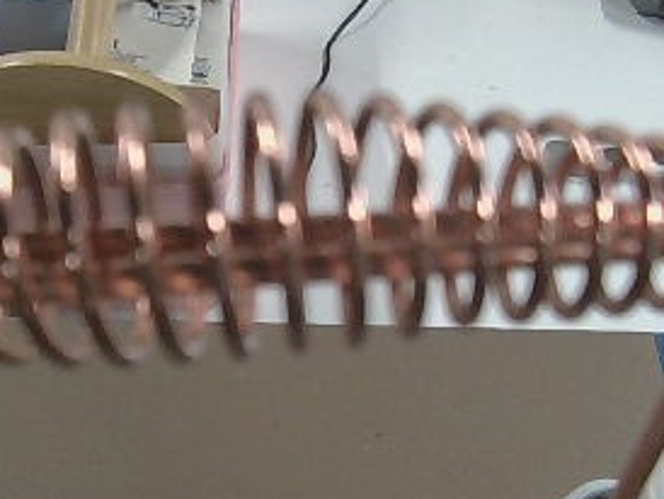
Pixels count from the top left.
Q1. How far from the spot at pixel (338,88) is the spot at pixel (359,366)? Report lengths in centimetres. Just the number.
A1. 37.2

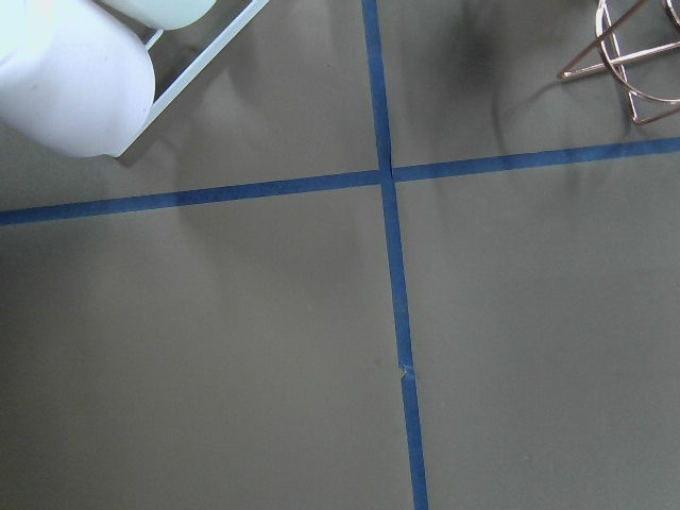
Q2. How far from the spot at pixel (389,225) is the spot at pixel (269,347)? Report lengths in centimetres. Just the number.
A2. 11.9

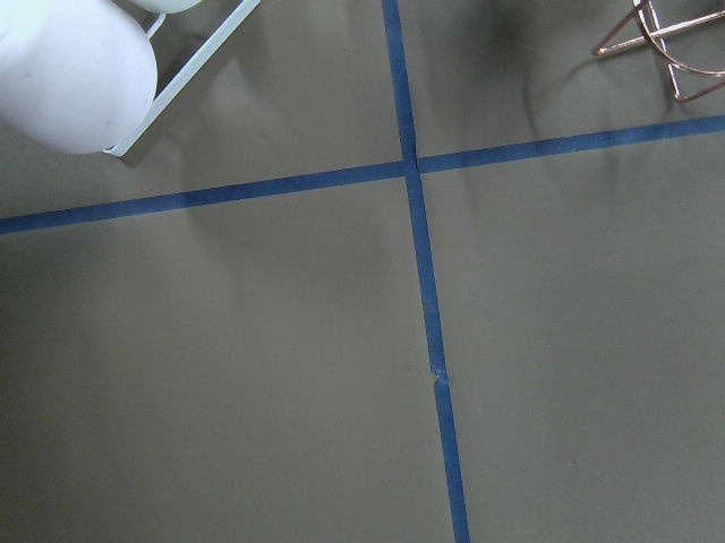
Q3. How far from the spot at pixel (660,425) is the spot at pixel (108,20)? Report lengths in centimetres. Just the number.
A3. 37.9

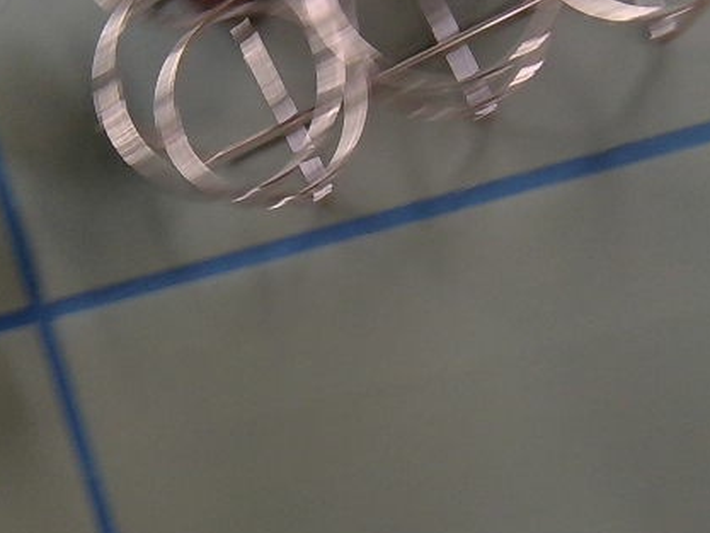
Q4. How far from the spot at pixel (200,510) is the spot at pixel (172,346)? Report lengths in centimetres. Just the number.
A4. 8.8

